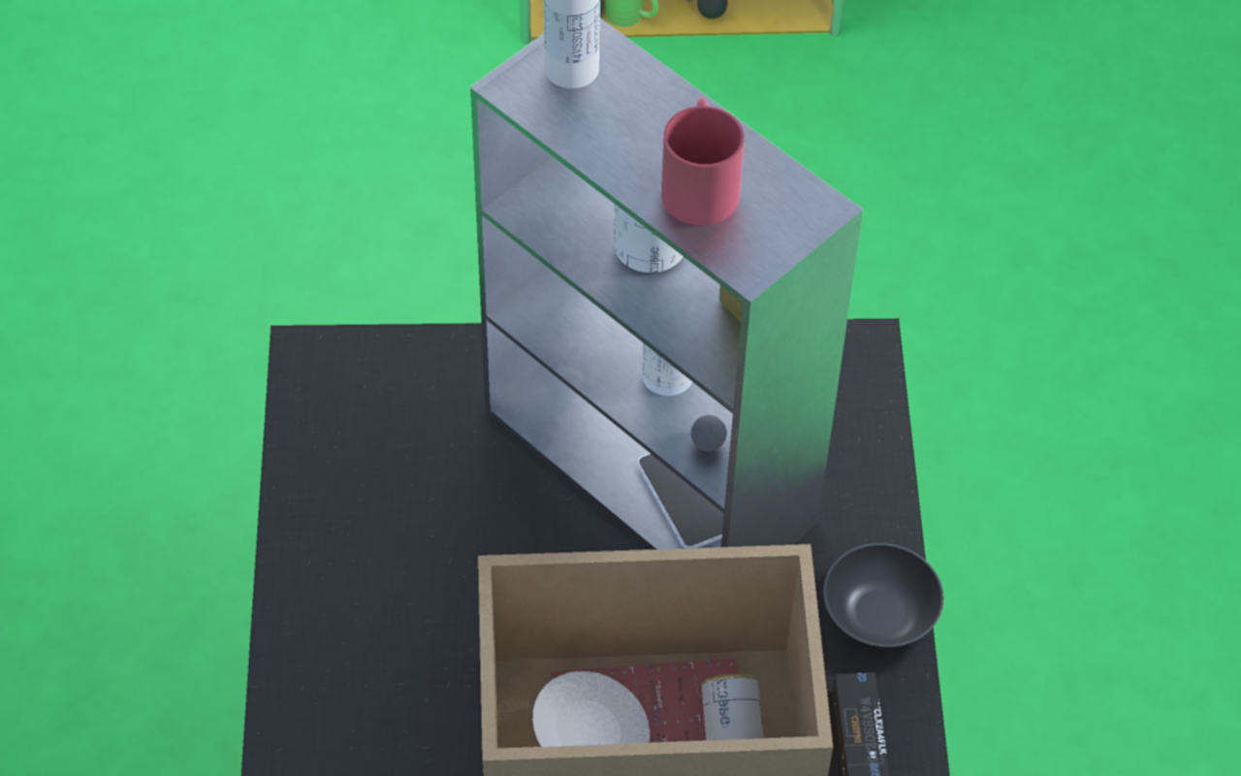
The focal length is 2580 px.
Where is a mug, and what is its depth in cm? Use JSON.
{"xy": [702, 164], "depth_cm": 276.3}
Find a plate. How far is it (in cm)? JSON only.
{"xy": [588, 712], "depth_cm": 302.8}
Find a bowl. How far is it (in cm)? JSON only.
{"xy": [883, 595], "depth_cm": 317.2}
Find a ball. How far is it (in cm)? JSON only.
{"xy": [709, 433], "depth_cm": 300.8}
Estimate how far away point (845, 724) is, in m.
3.03
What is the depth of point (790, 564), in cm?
296.5
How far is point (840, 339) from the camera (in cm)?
291.4
